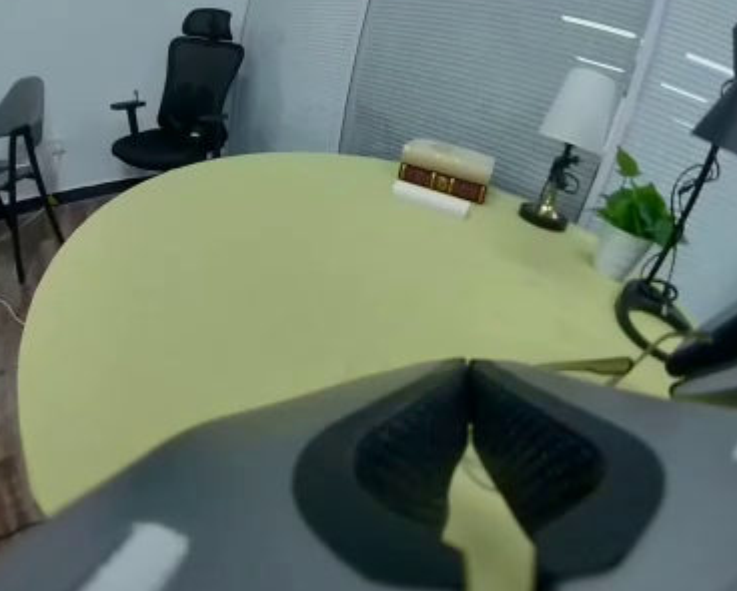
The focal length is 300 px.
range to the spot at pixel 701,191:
19.3 inches
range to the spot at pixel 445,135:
37.7 inches
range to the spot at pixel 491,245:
19.4 inches
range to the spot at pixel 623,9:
15.3 inches
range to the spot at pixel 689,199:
11.1 inches
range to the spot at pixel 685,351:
6.0 inches
